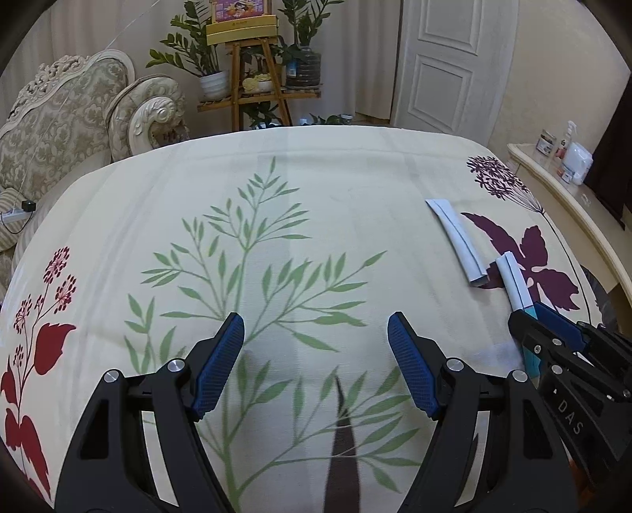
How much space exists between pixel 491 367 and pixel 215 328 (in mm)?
168

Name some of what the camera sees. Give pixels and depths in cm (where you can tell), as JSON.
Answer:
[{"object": "white packet", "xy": [458, 245], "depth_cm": 15.8}, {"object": "wooden plant stand", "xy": [257, 79], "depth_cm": 83.8}, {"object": "ornate armchair", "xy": [71, 115]}]

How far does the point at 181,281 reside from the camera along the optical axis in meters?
0.148

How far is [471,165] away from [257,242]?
26.2 cm

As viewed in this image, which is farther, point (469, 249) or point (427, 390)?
point (469, 249)

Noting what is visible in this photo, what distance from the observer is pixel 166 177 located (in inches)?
9.15

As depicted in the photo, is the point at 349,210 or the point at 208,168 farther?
the point at 208,168

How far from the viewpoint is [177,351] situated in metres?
0.117

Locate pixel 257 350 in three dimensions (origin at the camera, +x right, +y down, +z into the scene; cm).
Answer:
(-3.2, 5.1, 12.2)

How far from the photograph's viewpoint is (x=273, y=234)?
17.5cm

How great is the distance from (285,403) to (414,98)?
2.036m

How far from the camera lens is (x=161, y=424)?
0.043 meters

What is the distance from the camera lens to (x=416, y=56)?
1.240 m

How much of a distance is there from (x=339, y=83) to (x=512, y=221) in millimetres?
1832

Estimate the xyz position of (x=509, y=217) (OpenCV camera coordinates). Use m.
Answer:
(0.196, -0.038, 0.188)

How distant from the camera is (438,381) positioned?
63 millimetres

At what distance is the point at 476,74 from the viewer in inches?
36.22

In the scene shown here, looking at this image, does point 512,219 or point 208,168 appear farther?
point 208,168
